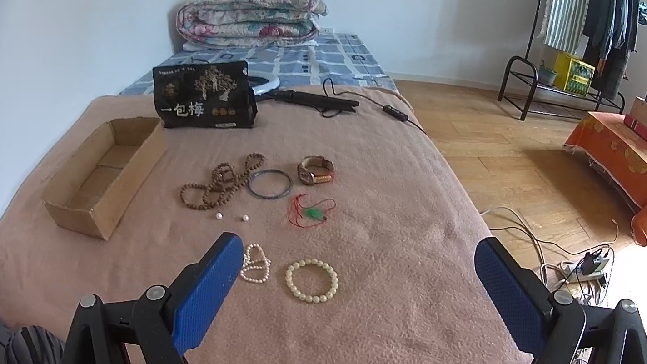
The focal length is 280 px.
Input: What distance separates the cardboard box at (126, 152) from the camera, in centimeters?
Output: Roughly 43.4 cm.
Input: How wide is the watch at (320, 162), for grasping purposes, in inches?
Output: Best guess: 2.5 in.
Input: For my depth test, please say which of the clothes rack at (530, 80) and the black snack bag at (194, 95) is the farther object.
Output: The clothes rack lies farther out.
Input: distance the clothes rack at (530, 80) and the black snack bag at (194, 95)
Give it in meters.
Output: ~1.961 m
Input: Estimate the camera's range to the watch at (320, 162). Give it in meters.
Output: About 0.474 m.
